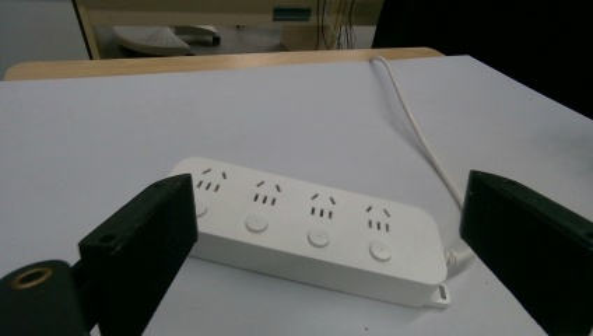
- I need to know which is nearer the camera, point (381, 74) or point (249, 268).
- Should be point (249, 268).
- From the camera, how far is point (137, 86)?
- Around 14.1 inches.
- Depth estimate for point (217, 80), please.
- Close to 15.8 inches.
